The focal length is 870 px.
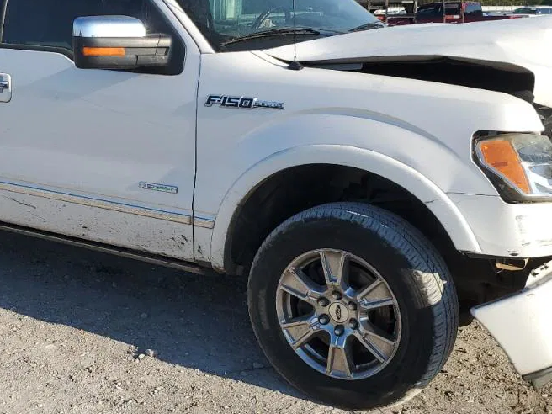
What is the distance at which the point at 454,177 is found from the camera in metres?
3.28

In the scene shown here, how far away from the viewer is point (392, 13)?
910cm

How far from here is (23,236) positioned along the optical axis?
229 inches

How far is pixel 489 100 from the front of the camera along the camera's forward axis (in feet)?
10.6

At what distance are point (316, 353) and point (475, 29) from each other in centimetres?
151

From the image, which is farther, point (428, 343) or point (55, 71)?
point (55, 71)

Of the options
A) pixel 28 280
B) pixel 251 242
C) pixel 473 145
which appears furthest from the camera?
pixel 28 280

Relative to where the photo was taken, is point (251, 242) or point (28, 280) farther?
point (28, 280)

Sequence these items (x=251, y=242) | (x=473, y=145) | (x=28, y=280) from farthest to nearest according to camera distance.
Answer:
(x=28, y=280), (x=251, y=242), (x=473, y=145)

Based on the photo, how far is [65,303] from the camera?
464 centimetres

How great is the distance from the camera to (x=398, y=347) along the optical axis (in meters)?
3.45

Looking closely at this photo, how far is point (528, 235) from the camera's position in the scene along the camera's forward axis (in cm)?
324

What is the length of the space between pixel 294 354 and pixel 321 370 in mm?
126

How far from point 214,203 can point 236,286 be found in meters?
1.34

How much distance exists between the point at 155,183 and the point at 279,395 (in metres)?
1.09

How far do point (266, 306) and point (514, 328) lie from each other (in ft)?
3.30

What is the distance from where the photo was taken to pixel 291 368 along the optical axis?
3696 mm

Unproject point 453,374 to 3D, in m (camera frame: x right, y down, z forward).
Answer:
(0.78, 0.75, 3.99)

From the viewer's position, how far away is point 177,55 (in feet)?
12.6

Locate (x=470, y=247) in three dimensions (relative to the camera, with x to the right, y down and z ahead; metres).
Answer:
(0.71, 0.15, 3.29)

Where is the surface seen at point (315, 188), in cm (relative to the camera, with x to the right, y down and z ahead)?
(18, -9, 395)

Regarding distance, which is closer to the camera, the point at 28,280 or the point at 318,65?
the point at 318,65

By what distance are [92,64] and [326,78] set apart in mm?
1014
